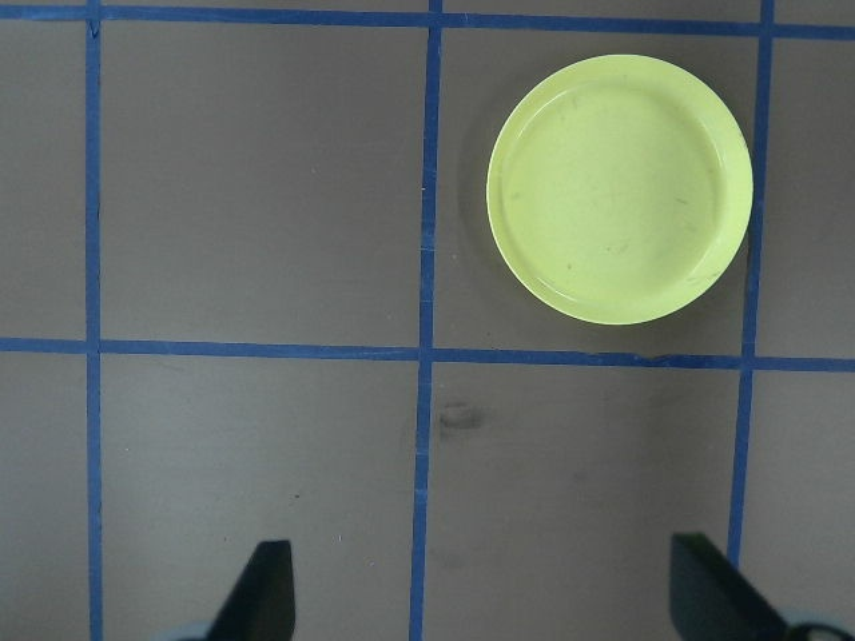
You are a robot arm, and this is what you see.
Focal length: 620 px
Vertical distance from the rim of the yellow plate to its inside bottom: 1.2 centimeters
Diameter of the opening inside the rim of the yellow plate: 17.2 centimeters
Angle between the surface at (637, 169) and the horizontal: 0 degrees
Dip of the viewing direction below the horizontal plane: 85 degrees
